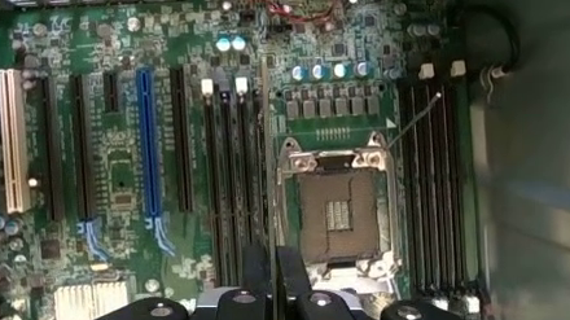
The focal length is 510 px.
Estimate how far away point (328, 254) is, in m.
0.327
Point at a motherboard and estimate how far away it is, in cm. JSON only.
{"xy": [147, 140], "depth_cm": 31.5}
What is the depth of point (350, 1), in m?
0.320
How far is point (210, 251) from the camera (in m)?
0.326
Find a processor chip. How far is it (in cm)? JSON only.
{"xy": [340, 217], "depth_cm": 32.8}
